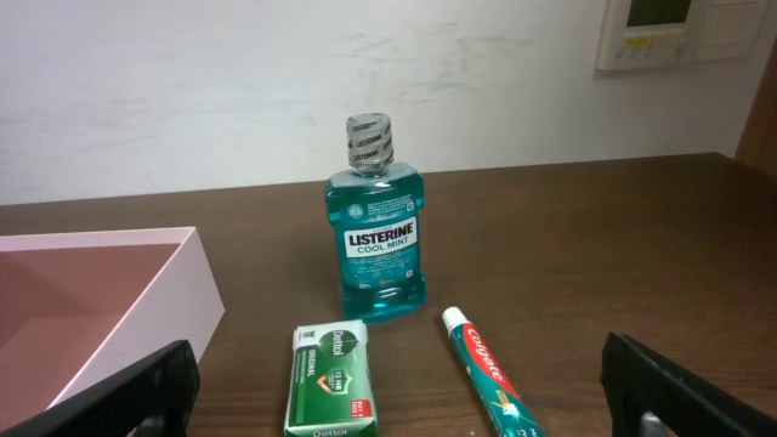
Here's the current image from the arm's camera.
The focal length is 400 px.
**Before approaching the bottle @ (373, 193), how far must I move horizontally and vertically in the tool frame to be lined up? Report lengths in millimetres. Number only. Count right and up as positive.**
(-10, -32)

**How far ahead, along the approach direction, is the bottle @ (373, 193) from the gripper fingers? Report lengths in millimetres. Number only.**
196

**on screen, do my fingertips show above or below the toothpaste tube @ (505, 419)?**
above

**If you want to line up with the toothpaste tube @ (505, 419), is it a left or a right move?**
right

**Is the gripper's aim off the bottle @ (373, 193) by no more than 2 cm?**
nope

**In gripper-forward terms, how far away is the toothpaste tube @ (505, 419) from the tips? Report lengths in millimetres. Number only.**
100

